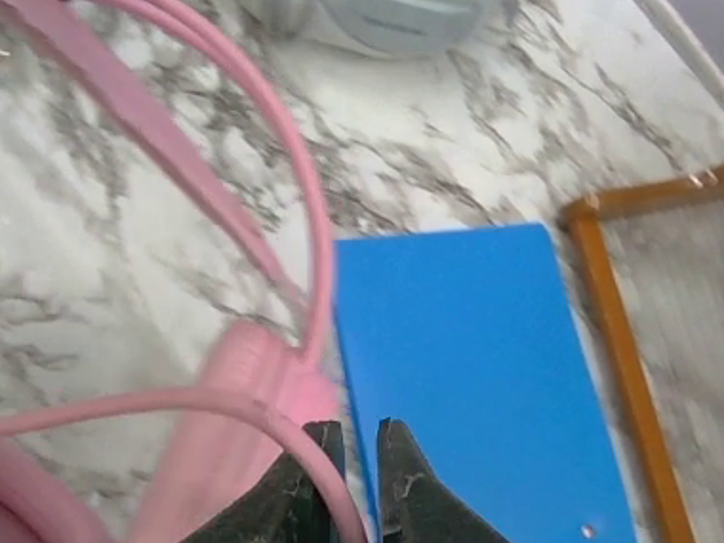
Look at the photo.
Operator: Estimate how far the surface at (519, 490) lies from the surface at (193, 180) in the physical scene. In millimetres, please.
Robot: 297
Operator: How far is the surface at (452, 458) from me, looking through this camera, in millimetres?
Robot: 433
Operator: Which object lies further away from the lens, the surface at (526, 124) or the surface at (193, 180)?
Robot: surface at (526, 124)
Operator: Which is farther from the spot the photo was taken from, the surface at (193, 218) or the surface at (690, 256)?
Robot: surface at (690, 256)
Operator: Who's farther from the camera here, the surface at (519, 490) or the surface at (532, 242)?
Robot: surface at (532, 242)
